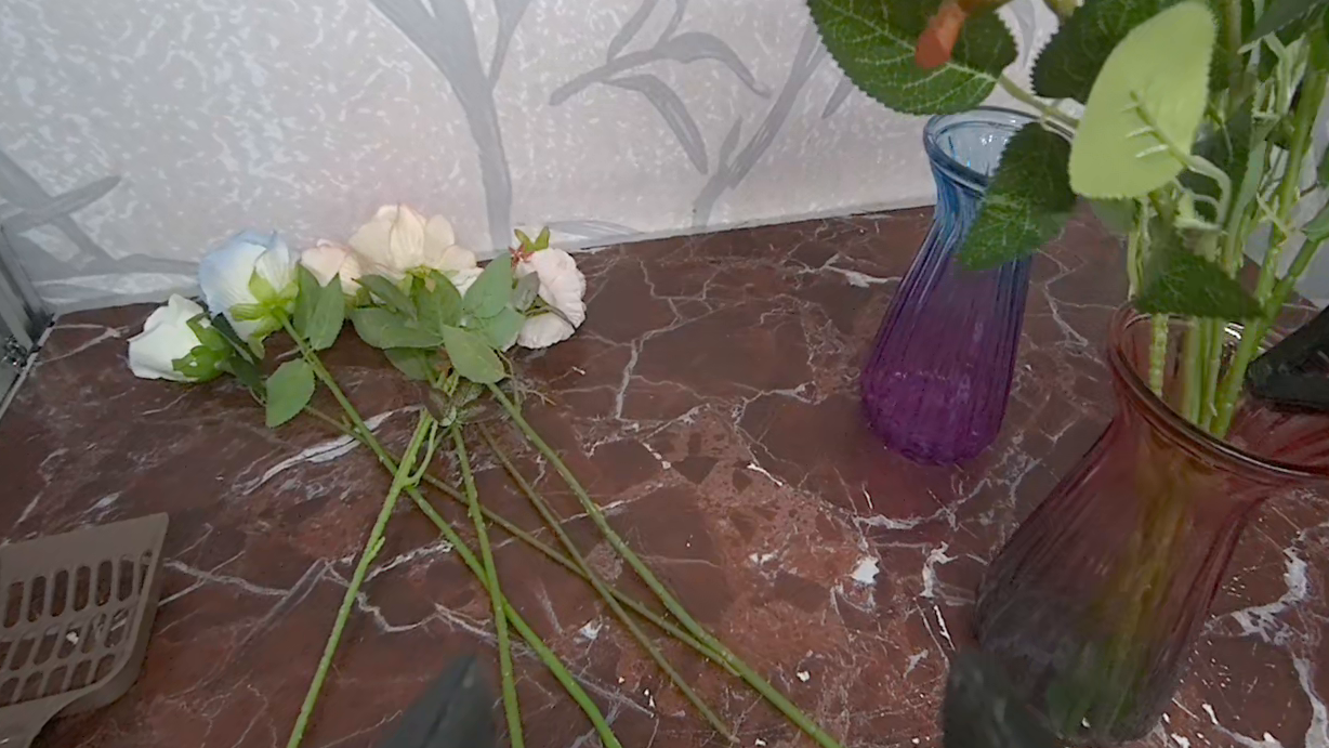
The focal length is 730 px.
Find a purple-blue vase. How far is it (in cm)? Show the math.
Pixel: (939, 371)
Edges: (908, 272), (1023, 300)
Size in the image = √((1023 - 908)² + (300 - 272)²) = 118 px
Real size ≈ 7.4 cm
Distance from the camera = focal length · real size / size in the image = 730 · 7.4 / 118 = 45.8 cm
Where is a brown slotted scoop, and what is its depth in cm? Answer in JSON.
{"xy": [44, 642], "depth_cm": 39.6}
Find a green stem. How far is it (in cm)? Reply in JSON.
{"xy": [398, 480], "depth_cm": 46.9}
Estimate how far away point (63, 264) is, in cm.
61.0
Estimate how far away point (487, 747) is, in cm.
9.4
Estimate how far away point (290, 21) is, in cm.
56.5
